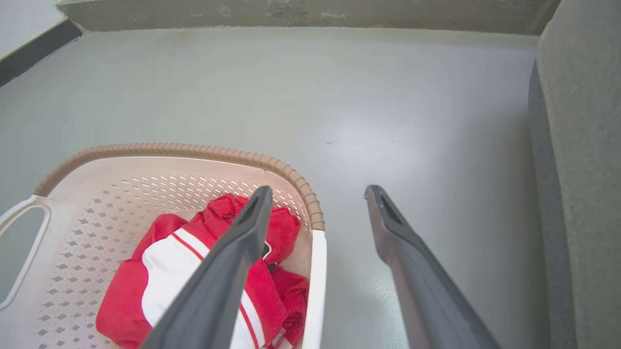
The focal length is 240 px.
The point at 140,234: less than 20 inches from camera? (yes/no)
yes
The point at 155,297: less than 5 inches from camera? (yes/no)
no
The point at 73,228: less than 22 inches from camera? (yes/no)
yes
